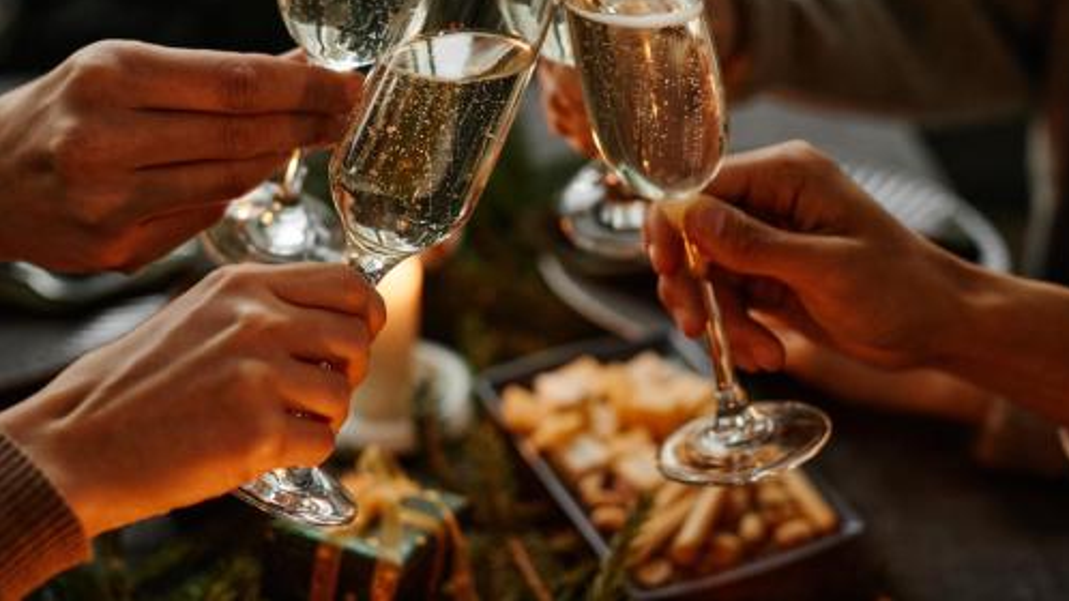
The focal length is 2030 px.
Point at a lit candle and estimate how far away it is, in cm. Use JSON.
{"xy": [393, 348], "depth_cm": 82.2}
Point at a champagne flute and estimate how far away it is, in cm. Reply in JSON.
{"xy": [436, 114], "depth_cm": 63.5}
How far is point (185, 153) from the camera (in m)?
0.70
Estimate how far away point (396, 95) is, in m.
0.64
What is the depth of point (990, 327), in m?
0.73
